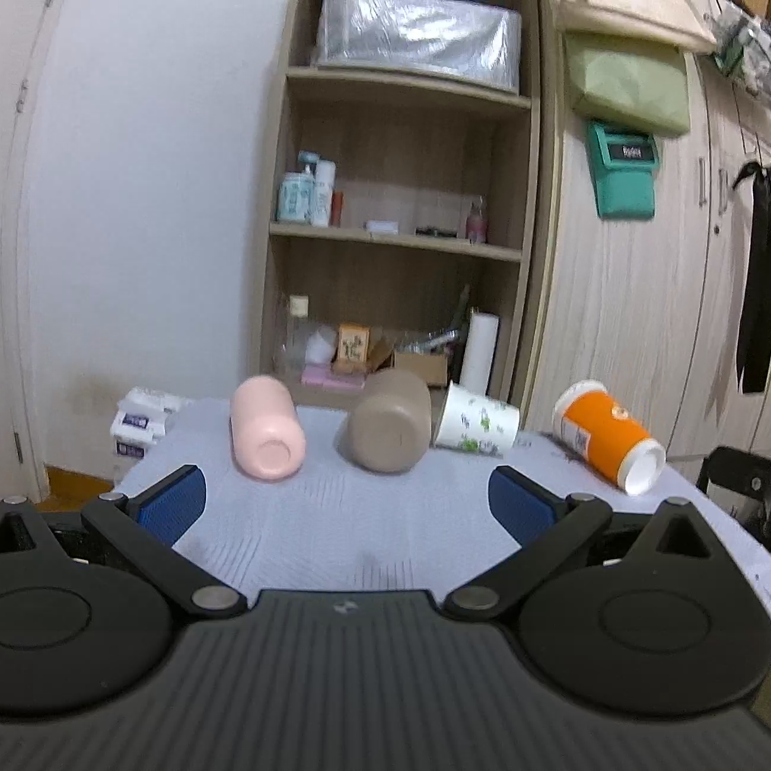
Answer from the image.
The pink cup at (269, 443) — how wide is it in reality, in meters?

It's about 0.055 meters across.

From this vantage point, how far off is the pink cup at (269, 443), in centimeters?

The camera is 33.6 centimeters from the pink cup at (269, 443).

